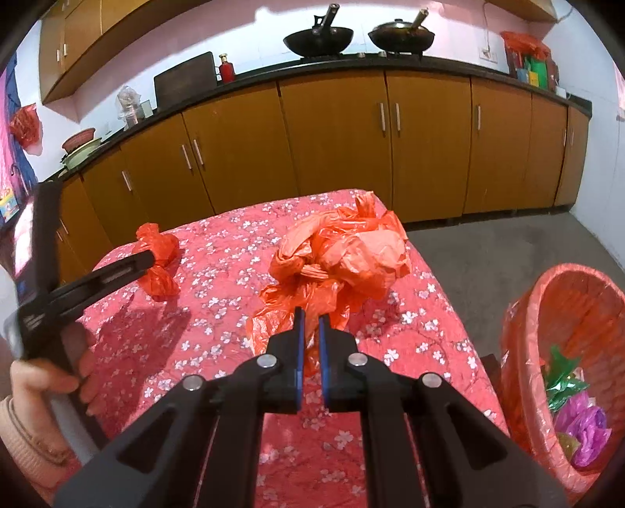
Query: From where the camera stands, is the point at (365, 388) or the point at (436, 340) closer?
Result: the point at (365, 388)
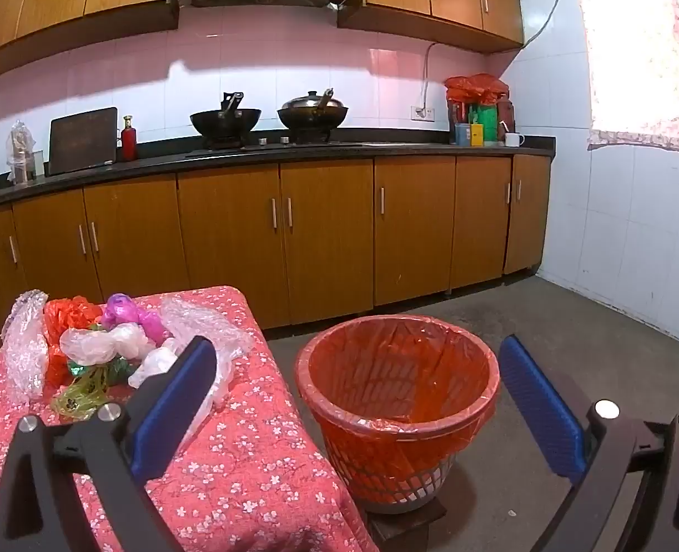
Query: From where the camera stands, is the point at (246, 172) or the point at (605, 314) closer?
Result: the point at (246, 172)
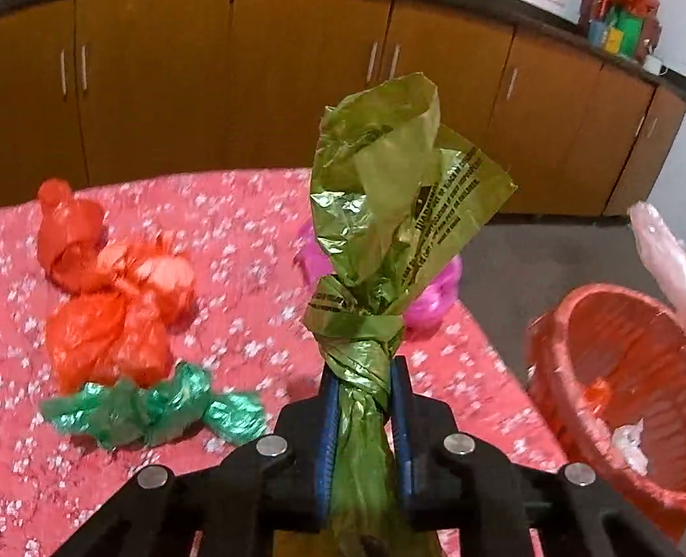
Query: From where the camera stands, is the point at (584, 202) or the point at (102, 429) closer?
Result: the point at (102, 429)
